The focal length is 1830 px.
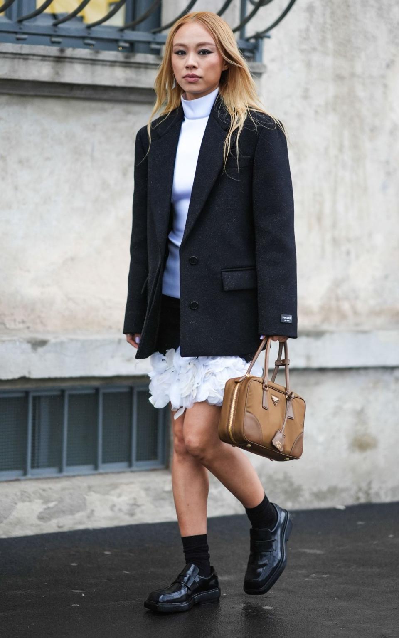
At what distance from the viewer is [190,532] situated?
280 inches

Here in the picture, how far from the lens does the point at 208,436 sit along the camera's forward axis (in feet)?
22.7

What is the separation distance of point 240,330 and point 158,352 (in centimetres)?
51

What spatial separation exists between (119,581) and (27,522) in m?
1.37

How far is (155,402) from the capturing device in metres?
7.22

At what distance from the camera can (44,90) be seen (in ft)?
30.1

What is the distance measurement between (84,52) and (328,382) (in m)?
2.49

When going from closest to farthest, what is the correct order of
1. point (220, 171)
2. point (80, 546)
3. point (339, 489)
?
point (220, 171), point (80, 546), point (339, 489)

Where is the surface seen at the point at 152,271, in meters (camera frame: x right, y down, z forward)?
(-0.18, -0.18, 7.00)

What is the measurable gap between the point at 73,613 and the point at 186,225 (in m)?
1.55

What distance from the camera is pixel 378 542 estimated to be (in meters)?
9.27

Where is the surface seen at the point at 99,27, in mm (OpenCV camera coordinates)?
(-535, -1561, 9789)

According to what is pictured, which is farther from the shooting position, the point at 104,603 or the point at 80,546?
the point at 80,546

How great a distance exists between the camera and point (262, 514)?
287 inches

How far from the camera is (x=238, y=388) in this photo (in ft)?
21.3

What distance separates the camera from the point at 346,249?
418 inches

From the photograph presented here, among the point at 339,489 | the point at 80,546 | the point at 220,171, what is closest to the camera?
the point at 220,171

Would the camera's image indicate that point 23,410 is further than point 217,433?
Yes

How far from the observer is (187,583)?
22.9 ft

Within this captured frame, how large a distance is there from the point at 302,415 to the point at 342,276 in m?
3.74

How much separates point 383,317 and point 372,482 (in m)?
0.98

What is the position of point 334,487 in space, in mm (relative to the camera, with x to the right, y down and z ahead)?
(775, 968, 10508)

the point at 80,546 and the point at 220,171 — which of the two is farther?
the point at 80,546
